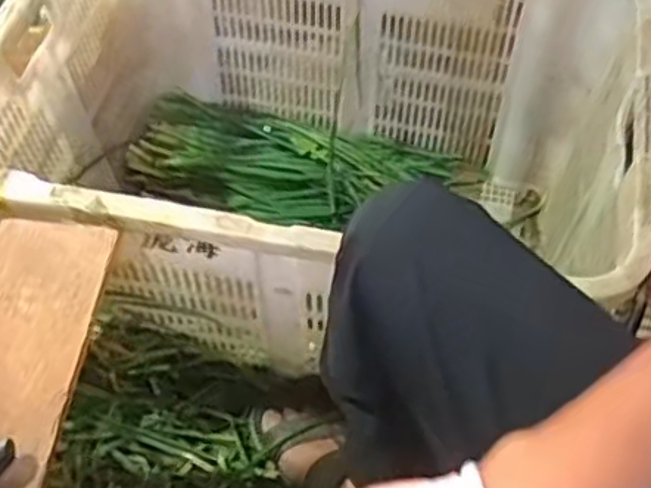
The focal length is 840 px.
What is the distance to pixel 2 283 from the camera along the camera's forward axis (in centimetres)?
64.7

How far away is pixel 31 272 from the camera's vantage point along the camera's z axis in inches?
25.74

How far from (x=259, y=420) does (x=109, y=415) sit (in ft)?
0.57

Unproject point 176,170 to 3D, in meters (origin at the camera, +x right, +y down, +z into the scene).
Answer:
(-0.206, -0.101, 1.193)

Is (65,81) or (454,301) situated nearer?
(454,301)

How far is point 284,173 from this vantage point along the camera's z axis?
1.20 m

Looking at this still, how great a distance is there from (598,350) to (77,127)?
2.440 ft

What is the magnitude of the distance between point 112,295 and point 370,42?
1.614ft

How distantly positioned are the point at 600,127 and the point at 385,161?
1.024 ft

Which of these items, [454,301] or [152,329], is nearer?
[454,301]

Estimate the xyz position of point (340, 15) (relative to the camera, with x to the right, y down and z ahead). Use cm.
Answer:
(2.3, -29.7, 110.7)

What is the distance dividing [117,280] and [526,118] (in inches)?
24.11

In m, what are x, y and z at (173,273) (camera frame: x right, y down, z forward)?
(-0.153, 0.031, 0.866)

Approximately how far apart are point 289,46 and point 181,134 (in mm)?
202

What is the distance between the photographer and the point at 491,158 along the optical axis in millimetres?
1226

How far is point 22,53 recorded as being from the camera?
1006mm

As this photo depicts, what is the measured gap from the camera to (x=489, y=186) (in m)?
1.25

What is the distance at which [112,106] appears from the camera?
4.115 feet

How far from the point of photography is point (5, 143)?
909 mm

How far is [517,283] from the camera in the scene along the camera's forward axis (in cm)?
56.3
